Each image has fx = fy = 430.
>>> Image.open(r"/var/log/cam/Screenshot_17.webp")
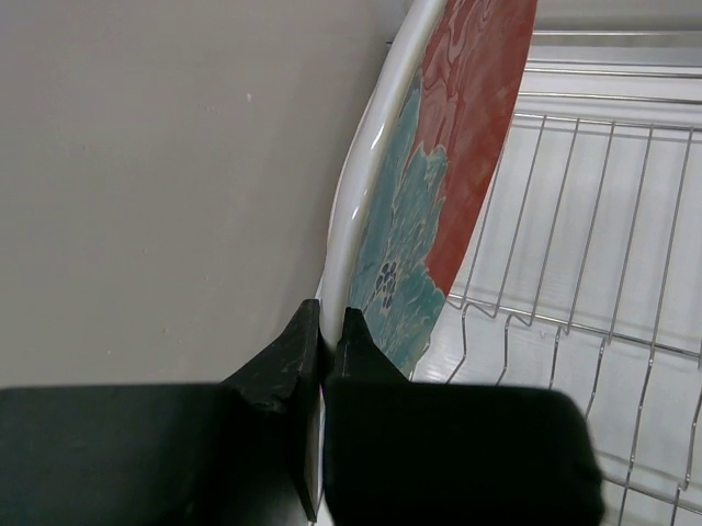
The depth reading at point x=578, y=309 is 0.373 metres.
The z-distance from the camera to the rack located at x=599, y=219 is 0.386 metres.
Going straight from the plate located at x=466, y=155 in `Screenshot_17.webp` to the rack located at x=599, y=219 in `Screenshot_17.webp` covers 0.231 metres.
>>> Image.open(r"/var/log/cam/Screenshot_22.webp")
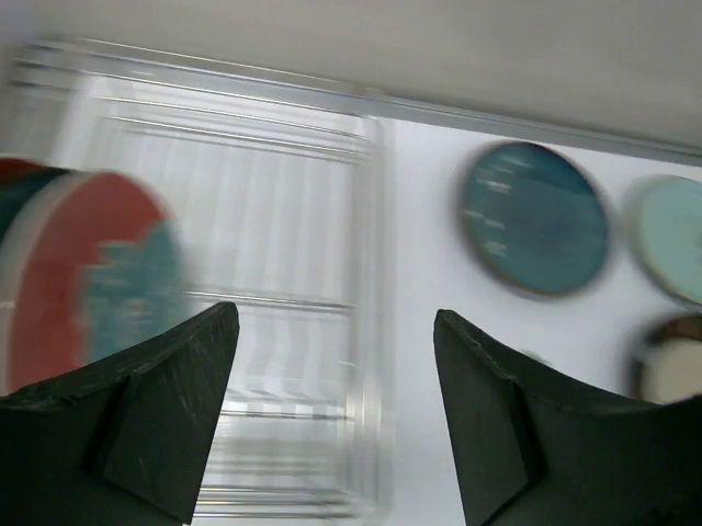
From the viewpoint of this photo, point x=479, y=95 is 0.574 metres away.
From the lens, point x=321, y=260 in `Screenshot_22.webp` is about 0.476 metres away.
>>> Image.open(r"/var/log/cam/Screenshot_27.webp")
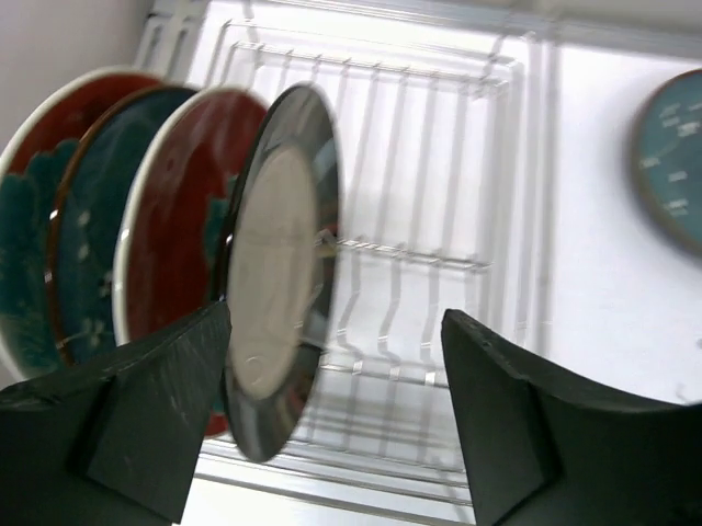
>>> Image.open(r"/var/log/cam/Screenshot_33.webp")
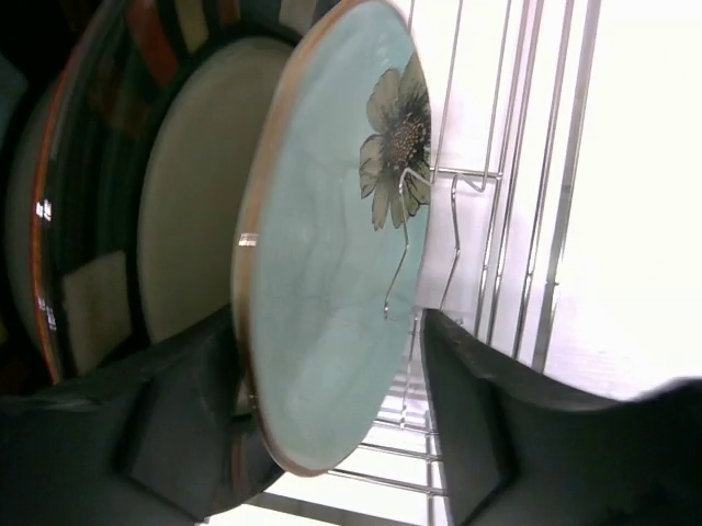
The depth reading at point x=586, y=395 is 0.074 metres.
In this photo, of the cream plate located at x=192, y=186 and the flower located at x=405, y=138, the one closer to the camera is the cream plate.
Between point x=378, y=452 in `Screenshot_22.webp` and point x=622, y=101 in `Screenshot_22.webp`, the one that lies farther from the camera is point x=622, y=101 in `Screenshot_22.webp`.
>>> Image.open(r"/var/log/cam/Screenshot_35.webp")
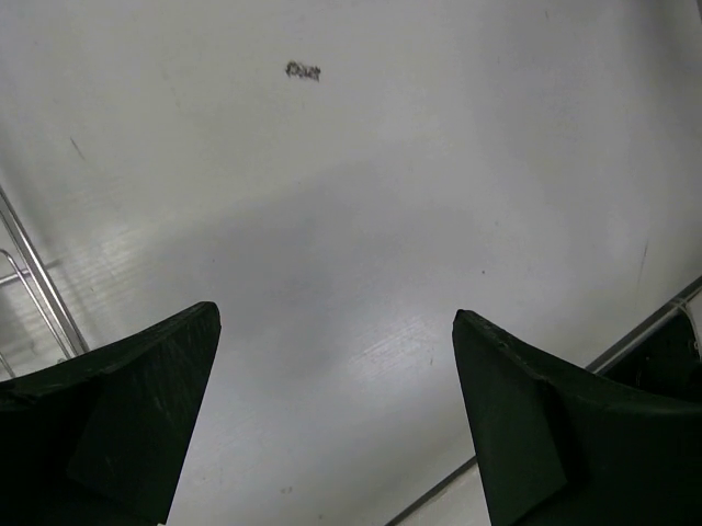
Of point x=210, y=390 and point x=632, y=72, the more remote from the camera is point x=632, y=72.
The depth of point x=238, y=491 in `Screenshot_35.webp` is 0.330 metres.
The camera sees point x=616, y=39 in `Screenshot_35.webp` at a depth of 0.491 metres.
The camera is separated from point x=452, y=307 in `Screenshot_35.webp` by 0.406 metres.
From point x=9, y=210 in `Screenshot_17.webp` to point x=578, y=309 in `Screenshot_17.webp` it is 0.404 metres.
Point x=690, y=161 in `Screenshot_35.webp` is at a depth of 0.548 metres.
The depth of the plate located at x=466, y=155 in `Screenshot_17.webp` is 0.224 metres.
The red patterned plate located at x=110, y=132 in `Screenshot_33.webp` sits 0.107 metres from the camera.
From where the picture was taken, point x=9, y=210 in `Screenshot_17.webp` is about 0.201 metres away.
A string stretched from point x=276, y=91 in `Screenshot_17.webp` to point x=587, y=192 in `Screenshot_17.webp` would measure 0.293 metres.
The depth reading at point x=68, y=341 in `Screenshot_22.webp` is 0.244 metres.
